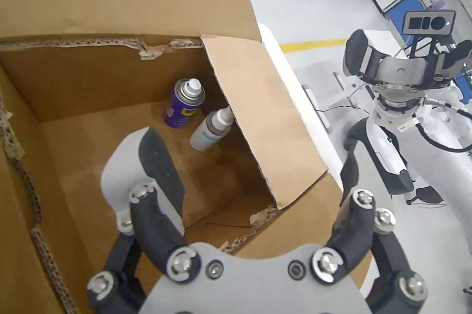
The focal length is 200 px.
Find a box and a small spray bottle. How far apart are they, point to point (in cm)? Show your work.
Box: at (101, 16), depth ≈ 17.6 cm
Small spray bottle: at (216, 125), depth ≈ 27.3 cm
Difference in the image plane ≈ 13.7 cm
Depth difference = 27.3 - 17.6 = 9.7 cm
Straight-line distance = sqrt(difference in the image plane^2 + depth difference^2) = sqrt(13.7^2 + 9.7^2) = 16.8 cm
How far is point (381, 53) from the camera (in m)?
0.271
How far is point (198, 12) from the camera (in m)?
0.247
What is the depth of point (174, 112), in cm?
29.0
